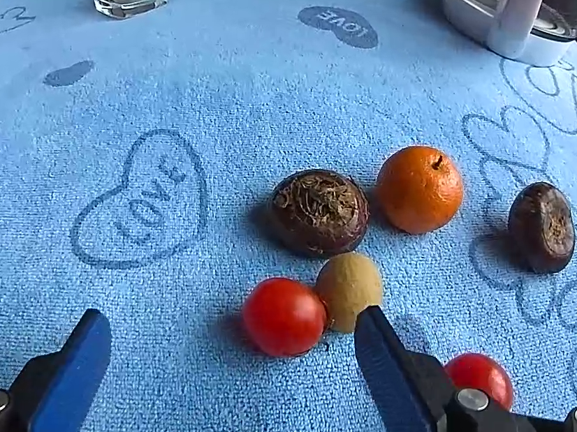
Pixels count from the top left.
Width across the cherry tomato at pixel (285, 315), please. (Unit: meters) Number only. 0.027
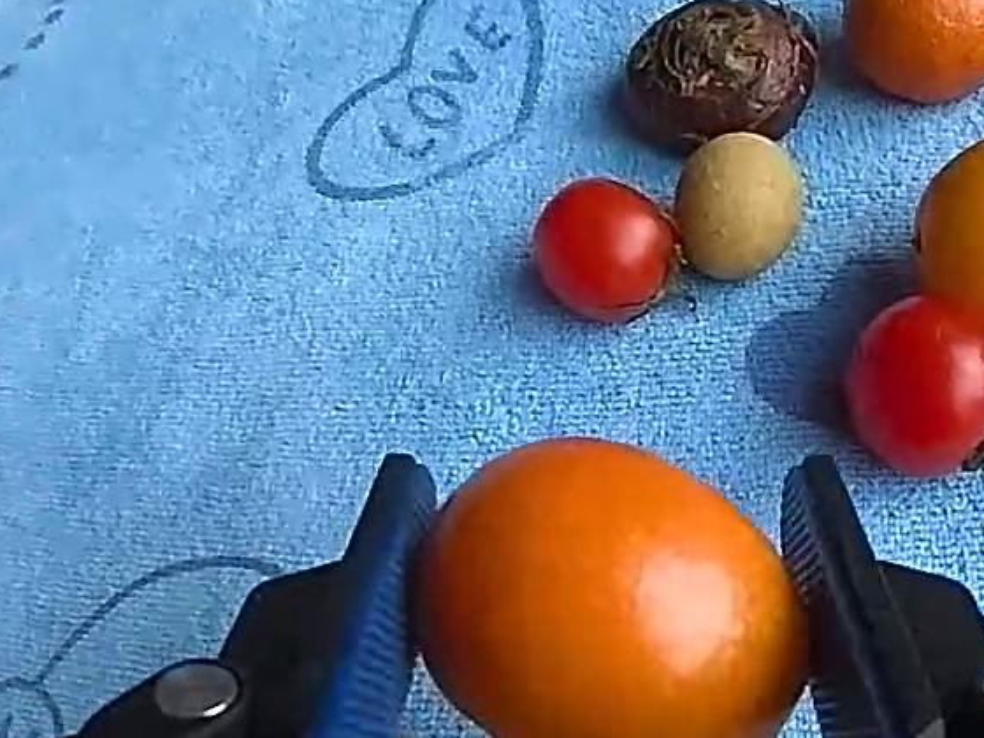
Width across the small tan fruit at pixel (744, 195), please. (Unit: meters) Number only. 0.025
